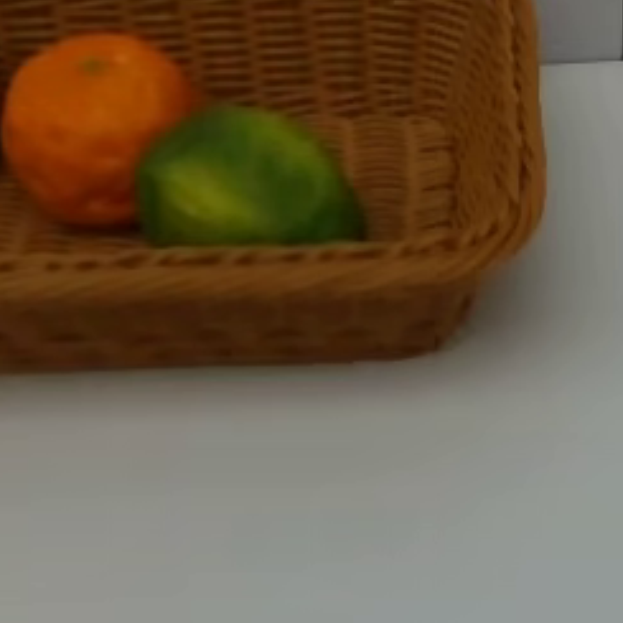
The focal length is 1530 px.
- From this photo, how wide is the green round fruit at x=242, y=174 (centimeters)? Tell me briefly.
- The green round fruit at x=242, y=174 is roughly 6.8 centimeters across.
